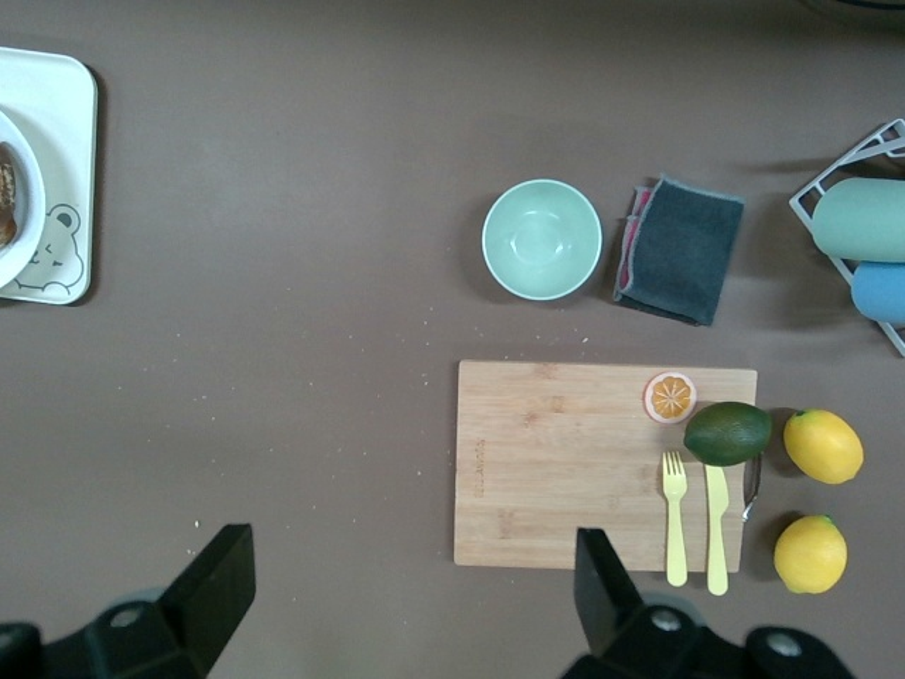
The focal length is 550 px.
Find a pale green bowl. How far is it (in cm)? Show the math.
Pixel: (542, 244)
Edge pixels: (482, 239), (601, 239)
Size in pixels = 601 - 482 = 119 px
Physical size ~ 11.9 cm
Depth = focal length * physical size / size in pixels = 550 * 11.9 / 119 = 55.0 cm
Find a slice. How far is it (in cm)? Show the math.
Pixel: (670, 395)
Edge pixels: (644, 398), (696, 398)
Size in pixels = 696 - 644 = 52 px
Physical size ~ 5.8 cm
Depth = focal length * physical size / size in pixels = 550 * 5.8 / 52 = 61.3 cm
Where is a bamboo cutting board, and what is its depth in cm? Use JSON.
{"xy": [560, 446], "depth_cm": 61.1}
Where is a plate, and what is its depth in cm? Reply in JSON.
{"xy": [30, 215], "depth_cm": 59.6}
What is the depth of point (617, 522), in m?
0.620
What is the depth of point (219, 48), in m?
0.587
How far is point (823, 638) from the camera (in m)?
0.644
